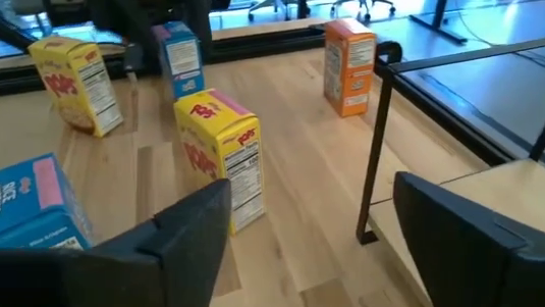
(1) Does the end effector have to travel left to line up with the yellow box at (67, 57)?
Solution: Yes
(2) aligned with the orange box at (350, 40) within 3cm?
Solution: No
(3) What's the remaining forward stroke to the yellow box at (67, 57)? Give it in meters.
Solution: 0.294m from the fingertips.
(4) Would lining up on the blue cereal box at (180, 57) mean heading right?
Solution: No
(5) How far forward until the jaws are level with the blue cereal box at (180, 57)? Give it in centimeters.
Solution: Something like 34.2cm.
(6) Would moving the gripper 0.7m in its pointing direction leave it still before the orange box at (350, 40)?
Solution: No
